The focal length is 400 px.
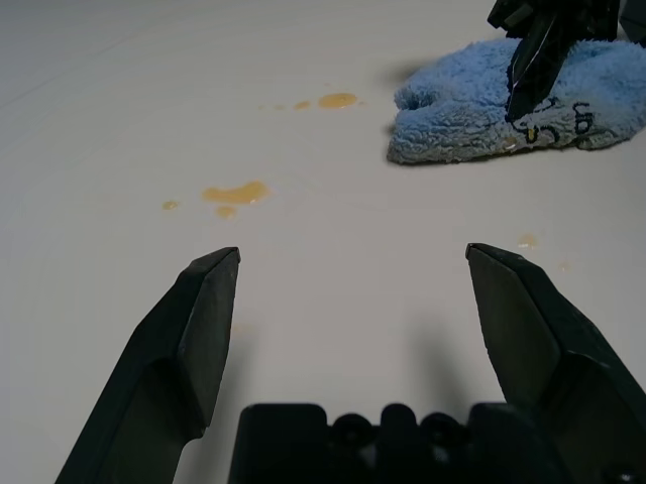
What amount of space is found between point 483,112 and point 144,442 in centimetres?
23.7

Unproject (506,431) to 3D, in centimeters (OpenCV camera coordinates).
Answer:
(2.7, 2.8, 5.8)

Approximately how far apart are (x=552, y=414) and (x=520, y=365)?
0.040 ft

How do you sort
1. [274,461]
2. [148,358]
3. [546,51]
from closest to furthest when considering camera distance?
[274,461]
[148,358]
[546,51]

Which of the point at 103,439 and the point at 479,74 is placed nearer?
the point at 103,439

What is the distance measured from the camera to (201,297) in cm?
9.4

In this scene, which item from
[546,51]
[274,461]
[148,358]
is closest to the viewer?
[274,461]

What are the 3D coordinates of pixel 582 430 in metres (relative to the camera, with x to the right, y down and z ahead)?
(0.049, 0.035, 0.075)

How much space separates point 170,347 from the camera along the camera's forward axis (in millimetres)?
78

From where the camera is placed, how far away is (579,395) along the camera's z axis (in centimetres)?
7.6

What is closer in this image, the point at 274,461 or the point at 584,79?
the point at 274,461

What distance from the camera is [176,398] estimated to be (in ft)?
0.271

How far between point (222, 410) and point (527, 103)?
23.7 centimetres

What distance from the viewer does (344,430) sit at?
0.204 ft

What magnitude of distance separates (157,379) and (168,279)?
126mm

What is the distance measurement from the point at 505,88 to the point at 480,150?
39 millimetres

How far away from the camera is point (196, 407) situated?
8.5 centimetres

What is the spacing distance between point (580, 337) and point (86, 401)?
0.164 m

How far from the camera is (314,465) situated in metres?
0.055

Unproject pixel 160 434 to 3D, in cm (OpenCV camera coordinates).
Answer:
(-3.2, 3.7, 7.8)

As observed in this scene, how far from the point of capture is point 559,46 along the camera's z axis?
241 millimetres

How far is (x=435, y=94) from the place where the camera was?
0.249 metres

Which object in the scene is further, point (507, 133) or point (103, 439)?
point (507, 133)
